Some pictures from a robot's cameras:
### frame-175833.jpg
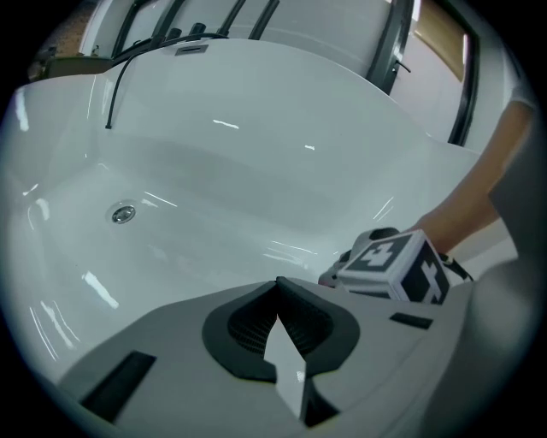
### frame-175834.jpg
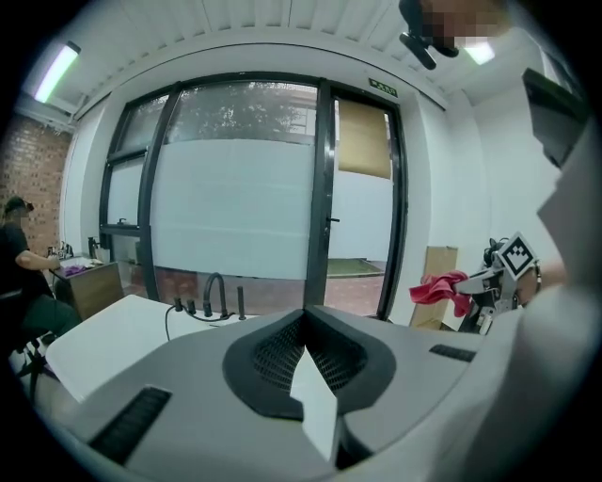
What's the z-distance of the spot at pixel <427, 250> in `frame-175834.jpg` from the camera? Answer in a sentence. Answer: The spot at pixel <427, 250> in `frame-175834.jpg` sits 1010 millimeters from the camera.
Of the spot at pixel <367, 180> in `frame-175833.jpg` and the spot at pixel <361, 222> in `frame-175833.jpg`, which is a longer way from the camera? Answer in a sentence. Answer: Out of the spot at pixel <367, 180> in `frame-175833.jpg` and the spot at pixel <361, 222> in `frame-175833.jpg`, the one further from the camera is the spot at pixel <361, 222> in `frame-175833.jpg`.
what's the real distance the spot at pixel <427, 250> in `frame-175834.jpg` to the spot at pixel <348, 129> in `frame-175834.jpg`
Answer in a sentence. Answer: Going straight from the spot at pixel <427, 250> in `frame-175834.jpg` to the spot at pixel <348, 129> in `frame-175834.jpg` covers 1332 millimeters.
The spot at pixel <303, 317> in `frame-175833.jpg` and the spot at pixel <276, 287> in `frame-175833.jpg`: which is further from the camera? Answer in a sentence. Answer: Between the spot at pixel <303, 317> in `frame-175833.jpg` and the spot at pixel <276, 287> in `frame-175833.jpg`, the greater distance from the camera belongs to the spot at pixel <276, 287> in `frame-175833.jpg`.
